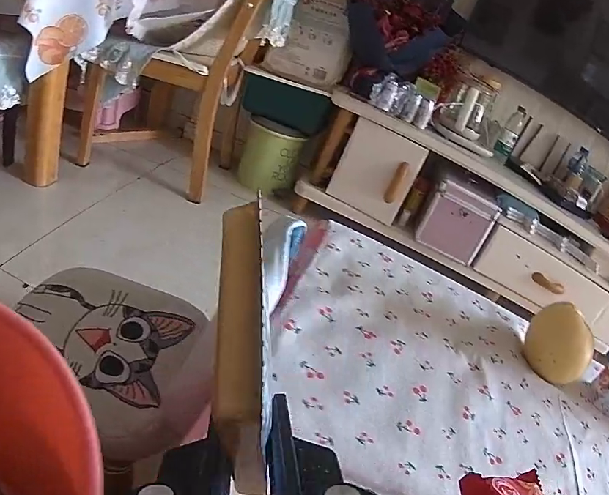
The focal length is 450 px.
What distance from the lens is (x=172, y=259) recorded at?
3.695 feet

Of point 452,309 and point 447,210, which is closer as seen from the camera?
point 452,309

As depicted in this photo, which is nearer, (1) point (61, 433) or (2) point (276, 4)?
(1) point (61, 433)

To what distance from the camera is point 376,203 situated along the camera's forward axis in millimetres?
1466

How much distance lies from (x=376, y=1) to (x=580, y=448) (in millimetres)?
1365

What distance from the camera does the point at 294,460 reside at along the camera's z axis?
8.9 cm

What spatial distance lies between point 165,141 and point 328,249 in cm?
145.0

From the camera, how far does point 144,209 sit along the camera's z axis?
50.14 inches

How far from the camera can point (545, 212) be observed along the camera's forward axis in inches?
53.64

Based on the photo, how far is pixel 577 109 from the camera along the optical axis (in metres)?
1.408

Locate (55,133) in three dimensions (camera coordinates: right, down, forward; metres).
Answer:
(-0.703, -0.348, 1.126)

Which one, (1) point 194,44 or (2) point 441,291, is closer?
(2) point 441,291

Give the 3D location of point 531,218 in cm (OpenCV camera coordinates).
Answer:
(78.2, -11.5, 140.4)

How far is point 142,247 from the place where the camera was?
1122mm

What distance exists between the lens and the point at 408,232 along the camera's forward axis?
4.831ft

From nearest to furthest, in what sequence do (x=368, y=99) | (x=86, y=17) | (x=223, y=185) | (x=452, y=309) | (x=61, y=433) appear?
(x=61, y=433) → (x=452, y=309) → (x=86, y=17) → (x=368, y=99) → (x=223, y=185)

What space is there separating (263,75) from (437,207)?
28.13 inches

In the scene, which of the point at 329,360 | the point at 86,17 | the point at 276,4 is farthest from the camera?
the point at 276,4

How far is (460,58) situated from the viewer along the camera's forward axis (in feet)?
4.783

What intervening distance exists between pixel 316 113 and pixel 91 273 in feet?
3.499

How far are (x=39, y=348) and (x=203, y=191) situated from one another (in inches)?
52.52

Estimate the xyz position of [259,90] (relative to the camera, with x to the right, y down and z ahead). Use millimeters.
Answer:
(-142, -544, 1481)

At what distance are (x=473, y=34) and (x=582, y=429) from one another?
4.668 feet
